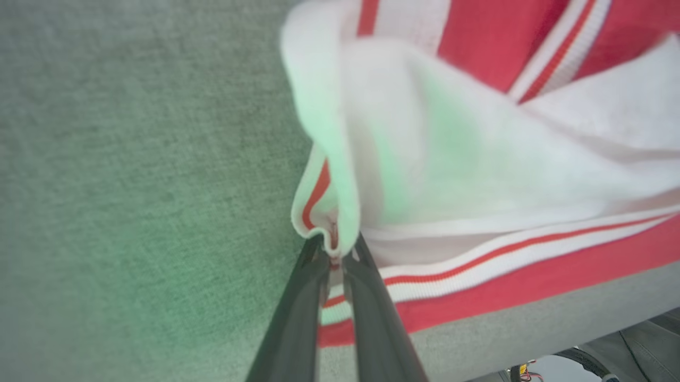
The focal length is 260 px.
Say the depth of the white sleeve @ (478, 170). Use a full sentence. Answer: The scene depth at the white sleeve @ (478, 170) is 3.2 inches.
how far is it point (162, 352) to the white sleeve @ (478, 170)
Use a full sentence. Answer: The direct distance between point (162, 352) and the white sleeve @ (478, 170) works out to 5.0 inches.
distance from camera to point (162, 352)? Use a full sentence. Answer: As far as I can tell, point (162, 352) is 3.5 inches from the camera.
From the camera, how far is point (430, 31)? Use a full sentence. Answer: Seen from the camera, point (430, 31) lies at a depth of 2.5 inches.
